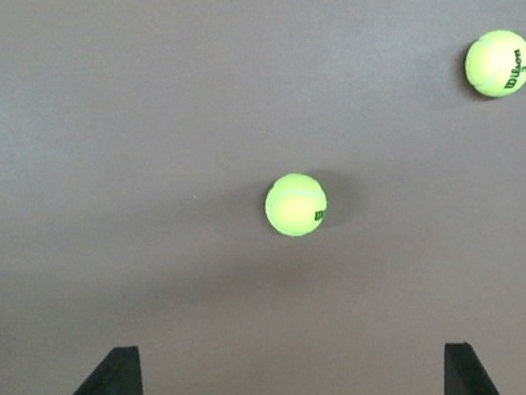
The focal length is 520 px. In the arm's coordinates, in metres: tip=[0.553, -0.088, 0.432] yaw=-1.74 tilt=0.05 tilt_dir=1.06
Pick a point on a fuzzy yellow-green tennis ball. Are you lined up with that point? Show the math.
Fuzzy yellow-green tennis ball: at (500, 61)
Going straight down, the gripper lands at: (331, 180)
Gap right in the image: about 0.177 m
Gap up in the image: about 0.129 m
Image right, in the arm's axes = (cos(yaw), sin(yaw)) = (cos(-1.74), sin(-1.74)) = (-0.168, -0.986)
Image up, in the arm's axes = (-sin(yaw), cos(yaw)) = (0.986, -0.168)
Move = gap right * image right + gap up * image up = 0.177 * (-0.168, -0.986) + 0.129 * (0.986, -0.168) = (0.097, -0.196) m
Target = tip + move = (0.553, -0.088) + (0.097, -0.196) = (0.650, -0.284) m
Distance to move = sqrt(0.097^2 + (-0.196)^2) = 0.219 m
Lined up (within 0.02 m)? 0.219 >= 0.02, so no
